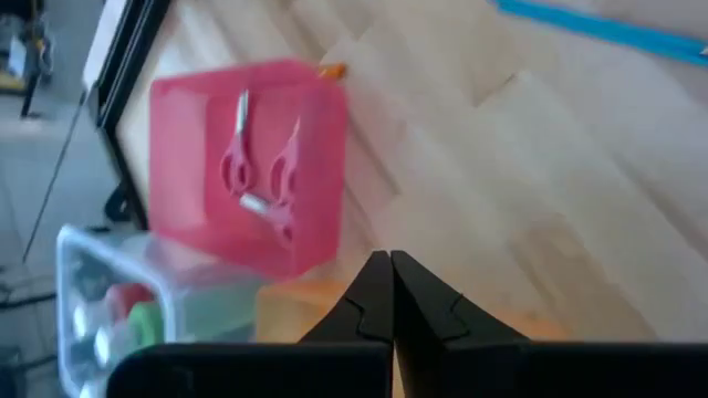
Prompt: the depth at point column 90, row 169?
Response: The depth is 2945 mm.

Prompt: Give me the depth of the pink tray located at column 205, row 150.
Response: That's 470 mm.

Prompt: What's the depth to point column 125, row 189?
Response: Depth: 598 mm.

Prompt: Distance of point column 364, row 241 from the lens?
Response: Approximately 333 mm.

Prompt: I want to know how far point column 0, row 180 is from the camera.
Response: Estimated at 4234 mm.

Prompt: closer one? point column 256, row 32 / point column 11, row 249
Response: Point column 256, row 32 is in front.

